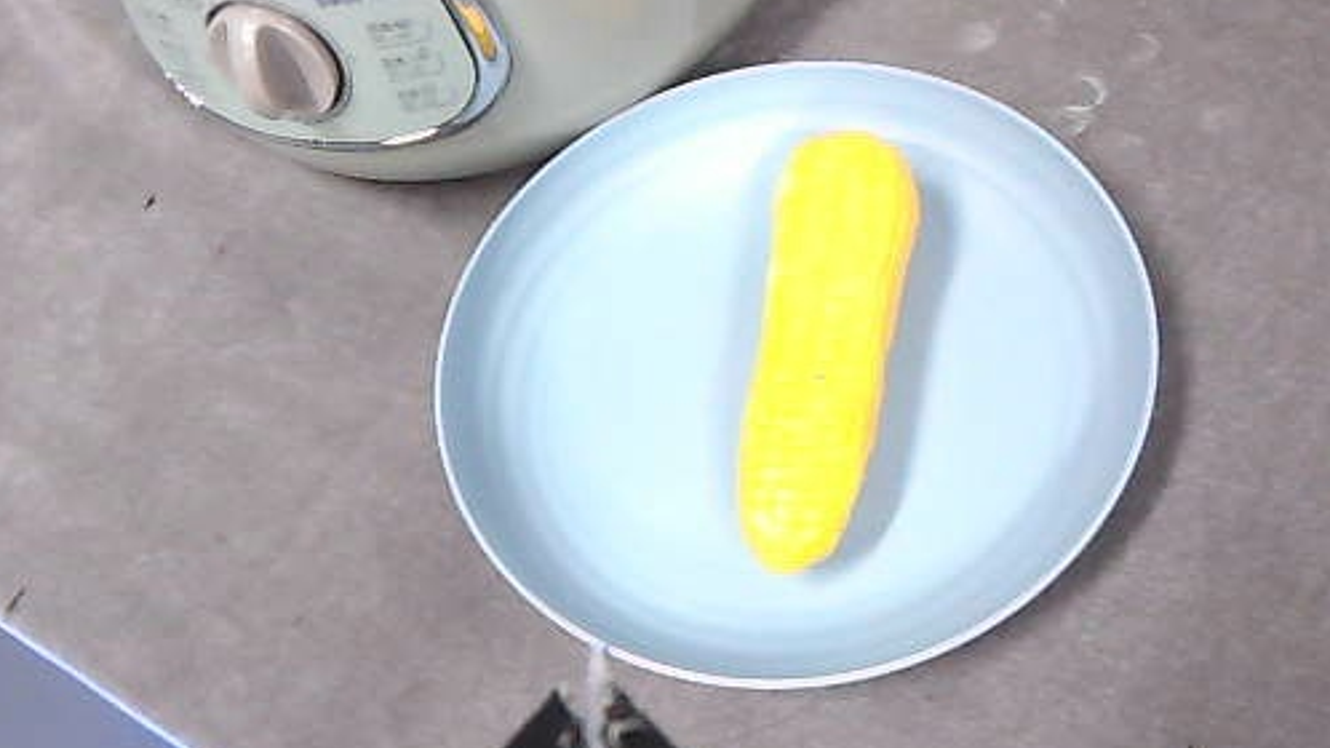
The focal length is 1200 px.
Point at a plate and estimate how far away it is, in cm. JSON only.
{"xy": [602, 327], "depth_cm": 37.7}
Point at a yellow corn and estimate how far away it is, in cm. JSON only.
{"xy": [845, 220], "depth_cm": 33.3}
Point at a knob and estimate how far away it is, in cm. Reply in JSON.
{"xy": [276, 60], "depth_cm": 34.0}
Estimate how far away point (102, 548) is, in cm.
39.4
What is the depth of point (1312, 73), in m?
0.36
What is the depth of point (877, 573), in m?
0.32
